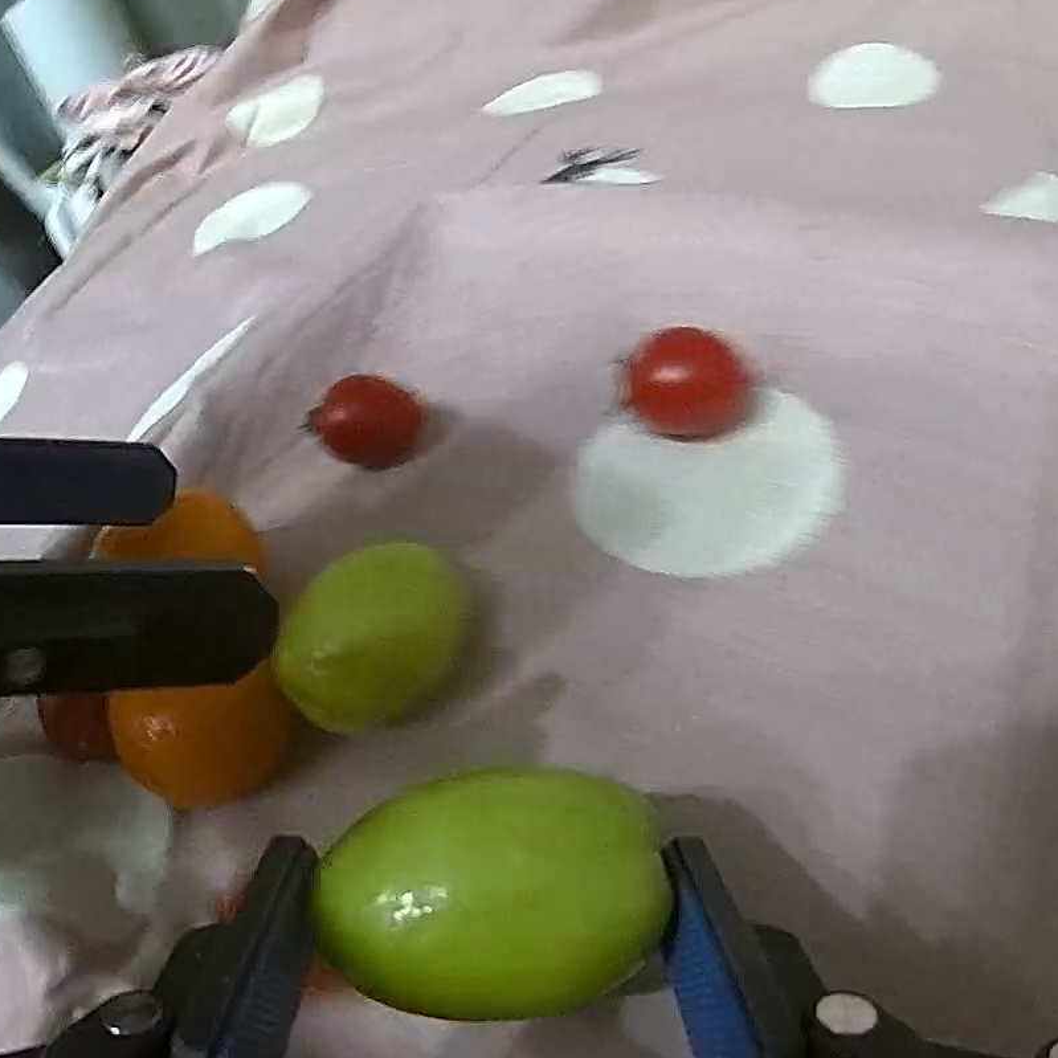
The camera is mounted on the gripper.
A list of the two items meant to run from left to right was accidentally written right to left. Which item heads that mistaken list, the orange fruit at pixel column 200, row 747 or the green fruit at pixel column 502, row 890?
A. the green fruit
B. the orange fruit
A
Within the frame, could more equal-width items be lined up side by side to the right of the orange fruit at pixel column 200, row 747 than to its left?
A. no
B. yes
B
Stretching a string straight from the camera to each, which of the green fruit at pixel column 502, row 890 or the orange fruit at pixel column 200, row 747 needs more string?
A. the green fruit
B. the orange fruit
B
